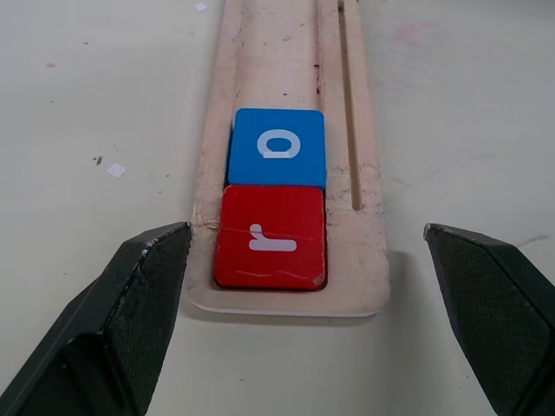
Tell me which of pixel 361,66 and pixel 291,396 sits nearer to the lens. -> pixel 291,396
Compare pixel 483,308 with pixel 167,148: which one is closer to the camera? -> pixel 483,308
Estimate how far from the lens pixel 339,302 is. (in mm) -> roughly 94 mm
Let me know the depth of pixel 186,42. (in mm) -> roughly 152 mm
